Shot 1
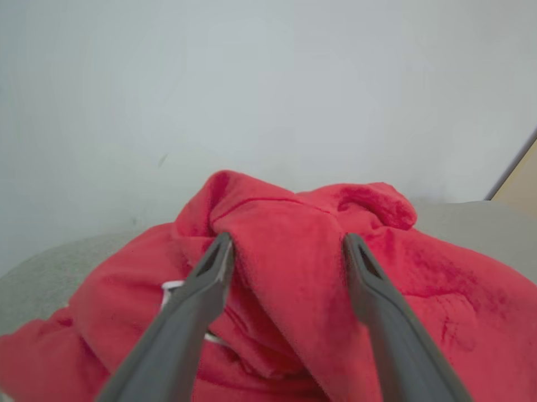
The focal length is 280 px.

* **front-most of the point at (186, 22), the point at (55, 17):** The point at (55, 17)
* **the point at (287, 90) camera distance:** 35.8 cm
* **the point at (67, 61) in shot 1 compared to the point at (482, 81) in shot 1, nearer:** The point at (67, 61) in shot 1
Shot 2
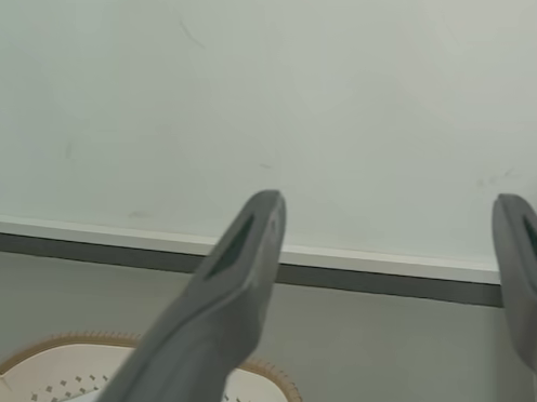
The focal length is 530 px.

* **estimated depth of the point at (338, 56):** 57.7 cm
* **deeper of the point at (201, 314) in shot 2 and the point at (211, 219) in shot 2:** The point at (211, 219) in shot 2
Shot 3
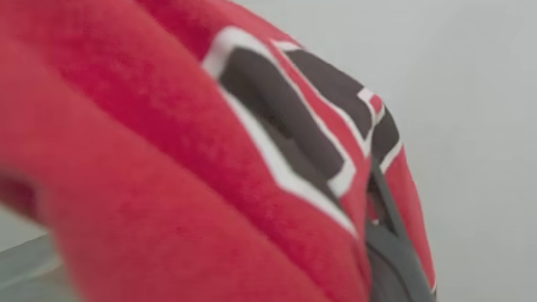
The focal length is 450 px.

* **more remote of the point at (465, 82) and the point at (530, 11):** The point at (465, 82)
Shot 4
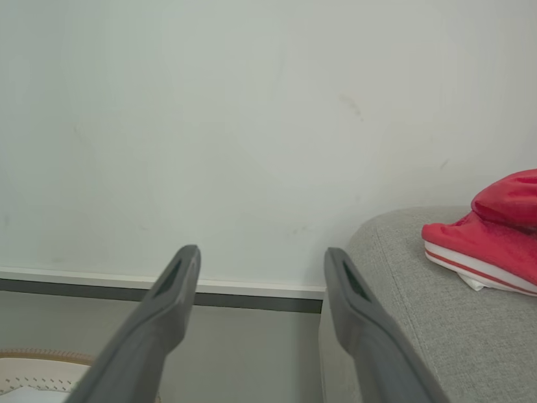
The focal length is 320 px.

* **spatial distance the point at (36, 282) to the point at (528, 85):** 96.4 cm
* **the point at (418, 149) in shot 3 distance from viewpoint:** 60.2 cm
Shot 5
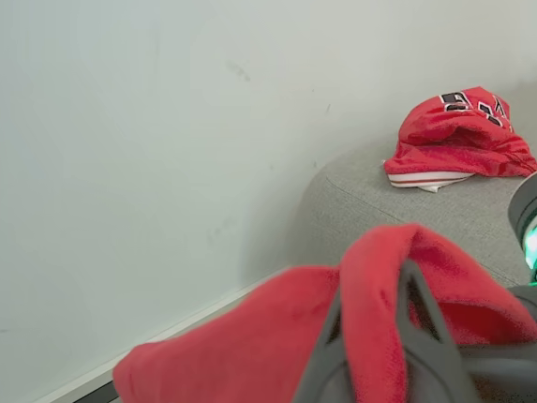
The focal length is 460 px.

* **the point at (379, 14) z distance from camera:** 76.5 cm
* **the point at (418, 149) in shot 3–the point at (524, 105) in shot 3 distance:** 16.4 cm
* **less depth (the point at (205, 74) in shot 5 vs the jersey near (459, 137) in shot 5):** The jersey near (459, 137) in shot 5
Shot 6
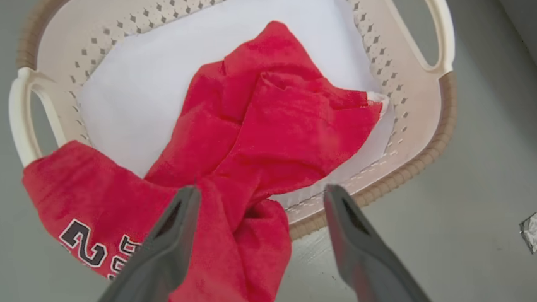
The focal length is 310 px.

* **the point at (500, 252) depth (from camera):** 37.7 cm
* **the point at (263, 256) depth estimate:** 18.3 cm
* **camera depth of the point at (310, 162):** 25.3 cm
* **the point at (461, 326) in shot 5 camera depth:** 11.5 cm
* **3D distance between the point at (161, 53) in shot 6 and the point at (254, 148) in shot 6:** 14.7 cm
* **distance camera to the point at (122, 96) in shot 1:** 29.0 cm
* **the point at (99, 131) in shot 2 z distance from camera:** 74.9 cm
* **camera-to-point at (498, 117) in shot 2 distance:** 54.8 cm
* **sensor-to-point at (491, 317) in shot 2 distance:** 67.9 cm
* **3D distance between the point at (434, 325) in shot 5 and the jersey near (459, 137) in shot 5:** 51.1 cm
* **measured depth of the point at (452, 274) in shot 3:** 61.4 cm
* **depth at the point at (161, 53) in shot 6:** 30.9 cm
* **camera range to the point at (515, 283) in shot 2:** 8.0 cm
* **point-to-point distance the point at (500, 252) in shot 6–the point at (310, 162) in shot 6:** 30.6 cm
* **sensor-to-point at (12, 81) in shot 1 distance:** 24.9 cm
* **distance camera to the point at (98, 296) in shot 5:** 65.8 cm
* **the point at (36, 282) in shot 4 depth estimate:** 66.9 cm
